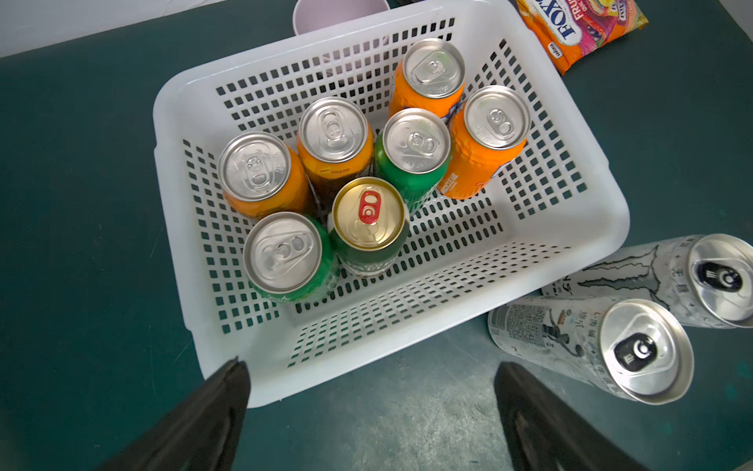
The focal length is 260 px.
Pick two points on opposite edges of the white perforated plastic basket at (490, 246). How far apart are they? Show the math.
True span ~ 35.1 cm
Edge pixels: (173, 259), (571, 98)
Span in the image = sqrt((571 - 173)**2 + (259 - 98)**2) = 429 px
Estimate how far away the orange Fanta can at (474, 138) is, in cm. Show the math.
True span ~ 5.5 cm
Edge pixels: (453, 117), (501, 165)
Span in the image = sqrt((501 - 453)**2 + (165 - 117)**2) = 68 px
Depth = focal length * true span / span in the image = 260 * 5.5 / 68 = 21.0 cm
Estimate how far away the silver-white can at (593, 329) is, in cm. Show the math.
True span ~ 5.2 cm
Edge pixels: (582, 380), (601, 297)
Span in the image = sqrt((601 - 582)**2 + (380 - 297)**2) = 85 px
Depth = focal length * true span / span in the image = 260 * 5.2 / 85 = 15.9 cm
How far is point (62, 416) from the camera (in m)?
0.261
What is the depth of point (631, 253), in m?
0.205
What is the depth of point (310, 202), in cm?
24.4
